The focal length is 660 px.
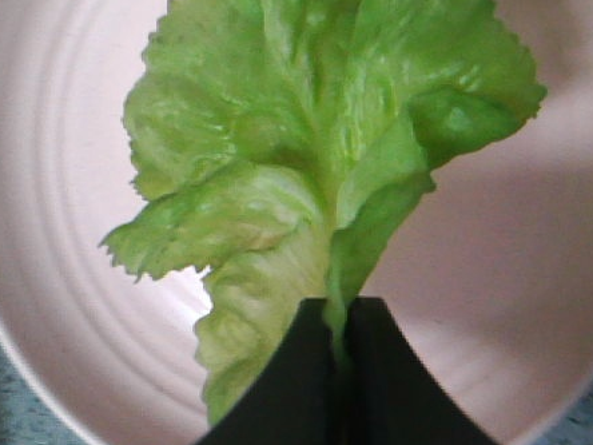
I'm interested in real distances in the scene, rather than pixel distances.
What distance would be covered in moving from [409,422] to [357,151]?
6.5 cm

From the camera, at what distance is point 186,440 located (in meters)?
0.19

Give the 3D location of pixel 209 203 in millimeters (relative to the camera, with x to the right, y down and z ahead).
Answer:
(-18, -4, 142)

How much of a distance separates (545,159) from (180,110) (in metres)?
0.10

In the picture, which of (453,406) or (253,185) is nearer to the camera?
(453,406)

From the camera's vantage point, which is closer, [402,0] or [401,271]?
[402,0]

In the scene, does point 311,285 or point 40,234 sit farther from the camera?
point 40,234

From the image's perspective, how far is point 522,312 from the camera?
0.17m

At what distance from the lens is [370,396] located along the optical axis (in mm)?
85

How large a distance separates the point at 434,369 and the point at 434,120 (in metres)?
0.08

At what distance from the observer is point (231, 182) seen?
14.0cm

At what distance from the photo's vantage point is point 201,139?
149 millimetres

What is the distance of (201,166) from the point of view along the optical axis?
149 mm

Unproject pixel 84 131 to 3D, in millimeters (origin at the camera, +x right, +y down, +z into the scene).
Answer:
(-67, -29, 215)

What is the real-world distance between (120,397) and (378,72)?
0.12m

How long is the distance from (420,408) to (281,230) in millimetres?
62

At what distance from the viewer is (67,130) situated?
215 mm

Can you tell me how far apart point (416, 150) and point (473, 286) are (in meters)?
0.08

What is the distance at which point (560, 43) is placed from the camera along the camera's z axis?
169mm

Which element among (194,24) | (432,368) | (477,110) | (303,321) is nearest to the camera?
(303,321)

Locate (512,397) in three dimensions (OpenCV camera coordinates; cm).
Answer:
(5.5, 4.5, 16.9)

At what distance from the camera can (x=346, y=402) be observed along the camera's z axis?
0.355 feet

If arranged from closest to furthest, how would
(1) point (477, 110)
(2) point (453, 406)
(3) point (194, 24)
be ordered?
(2) point (453, 406) → (1) point (477, 110) → (3) point (194, 24)
